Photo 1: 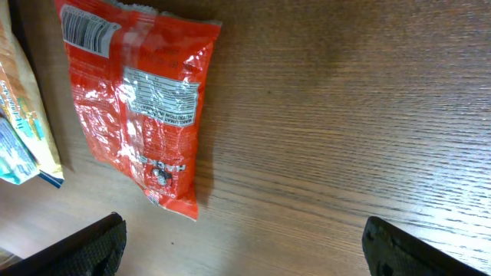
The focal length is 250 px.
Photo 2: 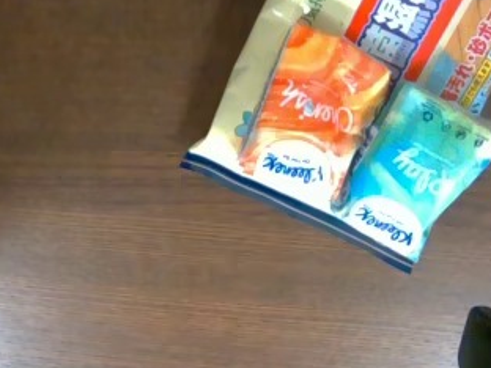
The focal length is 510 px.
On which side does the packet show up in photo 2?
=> Right.
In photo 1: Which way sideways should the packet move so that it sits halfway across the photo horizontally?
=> Right.
